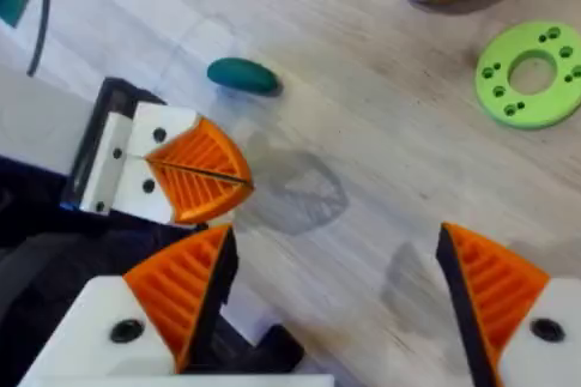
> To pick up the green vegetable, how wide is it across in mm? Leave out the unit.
33
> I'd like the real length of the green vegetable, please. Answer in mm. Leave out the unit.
84
